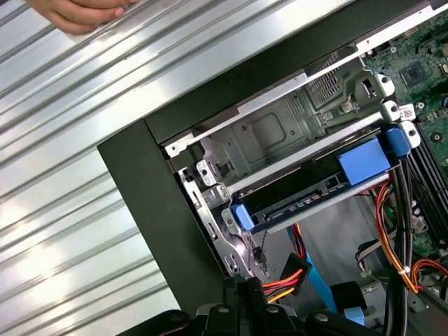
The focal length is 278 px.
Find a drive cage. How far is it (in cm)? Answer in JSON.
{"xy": [273, 134], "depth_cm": 32.7}
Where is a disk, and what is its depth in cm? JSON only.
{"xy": [293, 199], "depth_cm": 18.0}
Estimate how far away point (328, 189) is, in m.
0.178
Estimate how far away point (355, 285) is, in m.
0.134
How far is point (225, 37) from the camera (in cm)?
32.9
